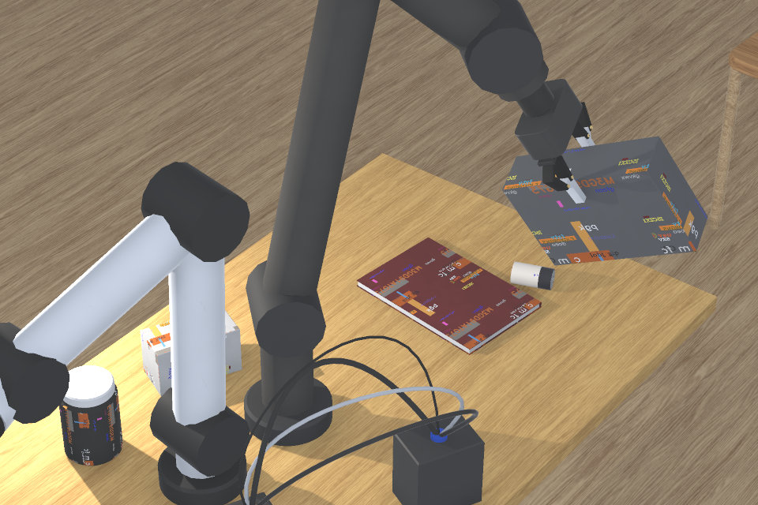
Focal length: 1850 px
Q: Need depth of the book at <448, 295> from the camera. Give it in feet.
A: Approximately 9.0 ft.
Q: Judging from the image, how far is the battery at <532, 275> from the book at <448, 295> in feet?
A: Approximately 0.4 ft.
Q: How far from the camera would you say the box at <614, 207> is in feet?
A: Approximately 7.7 ft.
Q: How far off is the jar at <91, 417> from whoever took this picture in feet?
A: Approximately 7.8 ft.
